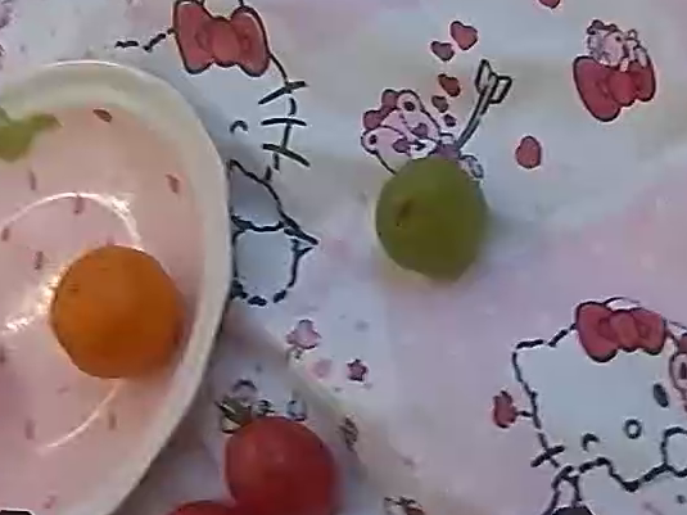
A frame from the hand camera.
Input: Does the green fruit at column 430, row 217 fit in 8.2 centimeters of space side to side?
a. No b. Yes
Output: b.
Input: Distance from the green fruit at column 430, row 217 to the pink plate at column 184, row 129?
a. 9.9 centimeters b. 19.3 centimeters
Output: a.
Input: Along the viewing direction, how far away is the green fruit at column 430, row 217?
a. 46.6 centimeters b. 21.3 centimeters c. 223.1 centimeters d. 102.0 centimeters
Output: b.
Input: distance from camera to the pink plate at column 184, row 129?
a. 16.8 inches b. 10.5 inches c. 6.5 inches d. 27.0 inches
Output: b.
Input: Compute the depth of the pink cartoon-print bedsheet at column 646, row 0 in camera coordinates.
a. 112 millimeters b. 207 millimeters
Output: b.
